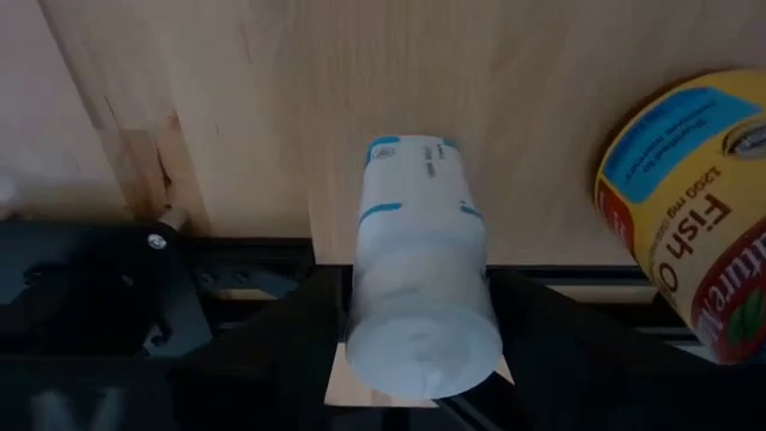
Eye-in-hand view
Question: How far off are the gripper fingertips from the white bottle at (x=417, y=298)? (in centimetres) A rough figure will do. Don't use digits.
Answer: Two centimetres

